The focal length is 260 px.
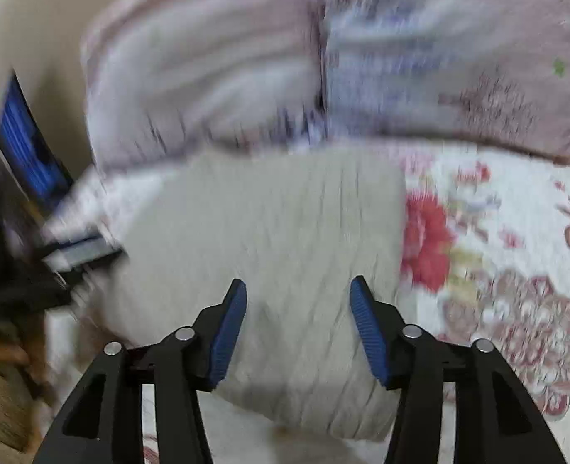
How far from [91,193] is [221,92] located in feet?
1.259

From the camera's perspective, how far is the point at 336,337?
114 millimetres

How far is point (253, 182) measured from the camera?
215mm

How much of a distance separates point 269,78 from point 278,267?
0.234 meters

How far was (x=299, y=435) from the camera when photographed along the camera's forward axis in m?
0.092

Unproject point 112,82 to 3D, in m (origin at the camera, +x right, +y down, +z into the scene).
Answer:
(-0.290, -0.239, 0.299)

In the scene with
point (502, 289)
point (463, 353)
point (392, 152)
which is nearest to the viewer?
point (463, 353)

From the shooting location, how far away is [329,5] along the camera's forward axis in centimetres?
21.8

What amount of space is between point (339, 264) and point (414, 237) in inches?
3.41

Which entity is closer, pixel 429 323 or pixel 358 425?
pixel 358 425

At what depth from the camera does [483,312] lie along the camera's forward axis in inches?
4.85

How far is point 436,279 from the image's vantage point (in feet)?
0.509

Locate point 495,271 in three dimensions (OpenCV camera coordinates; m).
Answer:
(0.155, 0.032, 0.141)

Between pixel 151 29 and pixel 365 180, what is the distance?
0.350 metres

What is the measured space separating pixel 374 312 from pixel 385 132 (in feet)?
0.838

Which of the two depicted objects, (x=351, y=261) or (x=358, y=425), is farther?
(x=351, y=261)

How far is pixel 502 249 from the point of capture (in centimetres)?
14.9

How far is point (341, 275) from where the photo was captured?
0.445 ft

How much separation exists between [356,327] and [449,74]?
264mm

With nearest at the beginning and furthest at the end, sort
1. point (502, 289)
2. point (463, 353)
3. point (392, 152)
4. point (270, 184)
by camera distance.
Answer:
point (463, 353) < point (502, 289) < point (270, 184) < point (392, 152)

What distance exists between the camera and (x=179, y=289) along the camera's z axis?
154 millimetres

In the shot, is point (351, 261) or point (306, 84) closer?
point (351, 261)

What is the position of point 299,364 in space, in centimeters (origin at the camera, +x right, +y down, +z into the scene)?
(0.6, 6.3, 11.0)
